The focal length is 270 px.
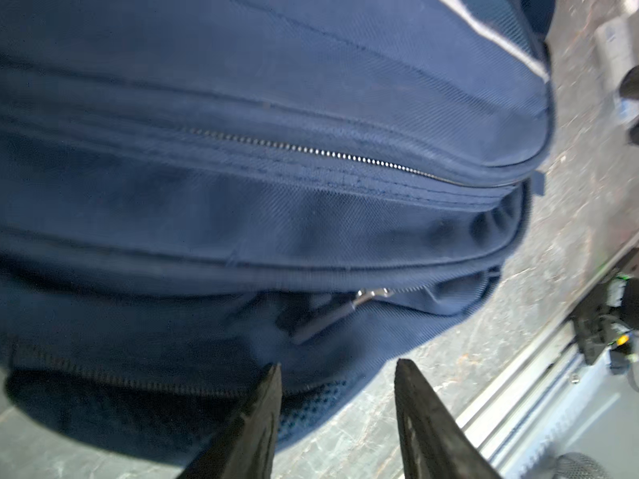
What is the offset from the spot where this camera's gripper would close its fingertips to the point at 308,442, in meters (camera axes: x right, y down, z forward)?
(-0.012, 0.081, 0.092)

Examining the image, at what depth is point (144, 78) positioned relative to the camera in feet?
0.261

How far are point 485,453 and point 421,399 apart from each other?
266mm

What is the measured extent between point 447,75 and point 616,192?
1.439ft

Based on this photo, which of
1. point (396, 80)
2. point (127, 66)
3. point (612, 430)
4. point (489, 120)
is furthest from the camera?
point (612, 430)

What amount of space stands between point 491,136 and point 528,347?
264 millimetres

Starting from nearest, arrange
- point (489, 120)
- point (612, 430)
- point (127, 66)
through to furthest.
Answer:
point (127, 66) < point (489, 120) < point (612, 430)

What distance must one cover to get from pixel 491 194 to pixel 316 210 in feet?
0.330

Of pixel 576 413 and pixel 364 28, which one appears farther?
pixel 576 413

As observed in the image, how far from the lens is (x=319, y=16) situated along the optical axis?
0.085m

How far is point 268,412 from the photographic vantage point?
3.57 inches

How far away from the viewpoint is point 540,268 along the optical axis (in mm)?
285

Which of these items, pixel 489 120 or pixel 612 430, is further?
pixel 612 430

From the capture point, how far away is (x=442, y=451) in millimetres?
65

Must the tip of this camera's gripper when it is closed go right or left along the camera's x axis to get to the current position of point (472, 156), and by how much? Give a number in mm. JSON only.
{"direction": "right", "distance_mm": 67}

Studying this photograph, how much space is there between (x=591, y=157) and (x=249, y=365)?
46.0 cm

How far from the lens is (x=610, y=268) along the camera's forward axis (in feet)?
1.136

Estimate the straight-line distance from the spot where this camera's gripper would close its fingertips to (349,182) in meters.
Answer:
0.068

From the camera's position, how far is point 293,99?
0.088 meters

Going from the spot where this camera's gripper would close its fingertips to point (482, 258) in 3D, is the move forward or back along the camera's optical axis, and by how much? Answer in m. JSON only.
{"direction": "forward", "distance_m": 0.040}

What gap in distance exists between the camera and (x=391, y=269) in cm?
11.5

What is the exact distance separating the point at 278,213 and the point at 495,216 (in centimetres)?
12.5

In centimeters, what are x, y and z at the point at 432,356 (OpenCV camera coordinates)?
(9.8, 9.3, 22.8)

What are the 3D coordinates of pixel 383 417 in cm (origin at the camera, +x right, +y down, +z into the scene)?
(5.0, 12.9, 21.0)

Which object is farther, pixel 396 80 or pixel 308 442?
pixel 308 442

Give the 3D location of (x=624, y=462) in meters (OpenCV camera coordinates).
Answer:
(0.437, 0.299, 0.366)

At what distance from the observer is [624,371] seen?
1.179 ft
